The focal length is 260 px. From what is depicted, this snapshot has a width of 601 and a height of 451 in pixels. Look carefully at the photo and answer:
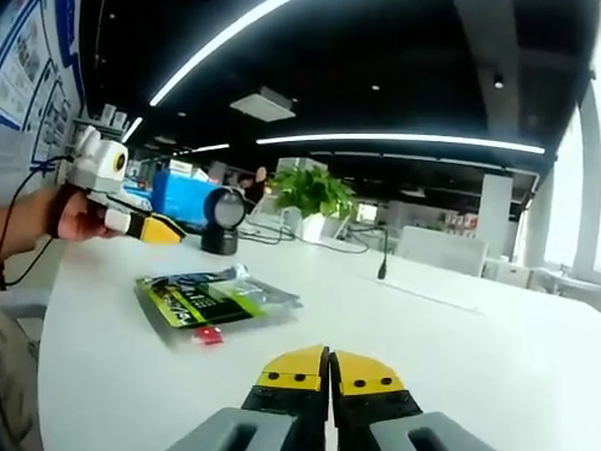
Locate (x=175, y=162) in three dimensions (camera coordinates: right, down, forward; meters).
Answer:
(-0.403, -0.195, 0.731)

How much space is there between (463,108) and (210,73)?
12.468 ft

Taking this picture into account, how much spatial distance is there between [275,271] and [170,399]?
363mm

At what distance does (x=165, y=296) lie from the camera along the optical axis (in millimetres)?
214

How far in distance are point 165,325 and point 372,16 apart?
8.898 feet

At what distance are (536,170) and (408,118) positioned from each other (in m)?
2.85

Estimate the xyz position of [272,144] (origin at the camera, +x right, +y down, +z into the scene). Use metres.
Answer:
(-0.640, -1.760, 5.400)

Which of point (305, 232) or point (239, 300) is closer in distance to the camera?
point (239, 300)

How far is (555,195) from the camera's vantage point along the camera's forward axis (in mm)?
2391

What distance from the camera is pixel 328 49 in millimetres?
2464

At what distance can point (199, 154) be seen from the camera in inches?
235.75

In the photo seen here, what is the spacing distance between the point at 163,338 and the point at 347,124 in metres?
4.58

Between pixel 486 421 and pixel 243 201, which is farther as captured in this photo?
pixel 243 201

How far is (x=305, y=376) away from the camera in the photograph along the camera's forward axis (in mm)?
79

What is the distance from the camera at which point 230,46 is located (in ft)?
8.89

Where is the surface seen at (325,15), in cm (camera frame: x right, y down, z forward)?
(15.7, -209.3, 192.3)

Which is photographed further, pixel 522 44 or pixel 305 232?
pixel 522 44

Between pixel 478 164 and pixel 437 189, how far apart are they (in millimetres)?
1015

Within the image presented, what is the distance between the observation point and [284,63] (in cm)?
294.5

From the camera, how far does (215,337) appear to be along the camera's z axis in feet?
0.62

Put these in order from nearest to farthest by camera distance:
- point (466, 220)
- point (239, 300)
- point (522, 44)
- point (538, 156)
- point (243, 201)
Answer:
point (239, 300), point (243, 201), point (522, 44), point (538, 156), point (466, 220)

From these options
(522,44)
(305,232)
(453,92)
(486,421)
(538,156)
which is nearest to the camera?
(486,421)

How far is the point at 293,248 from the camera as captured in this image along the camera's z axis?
78.7cm
